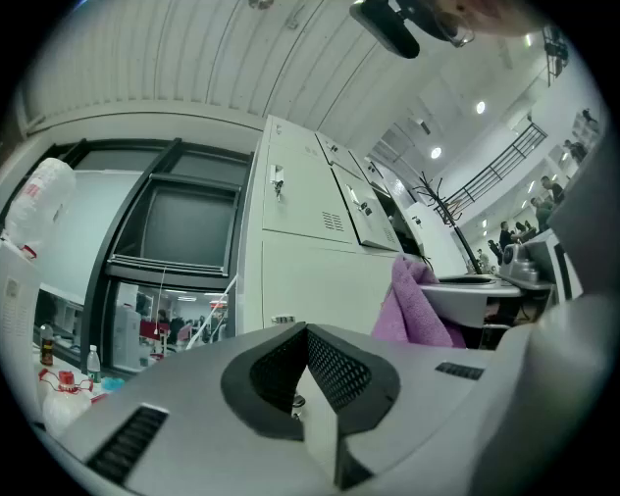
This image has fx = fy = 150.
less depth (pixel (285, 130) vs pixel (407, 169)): pixel (285, 130)
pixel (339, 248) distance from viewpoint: 0.393 m
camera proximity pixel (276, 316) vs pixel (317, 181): pixel (276, 316)
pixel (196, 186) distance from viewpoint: 1.054 m
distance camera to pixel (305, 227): 0.369 m
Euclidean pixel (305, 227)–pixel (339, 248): 0.108 m
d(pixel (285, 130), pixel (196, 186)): 0.955 m
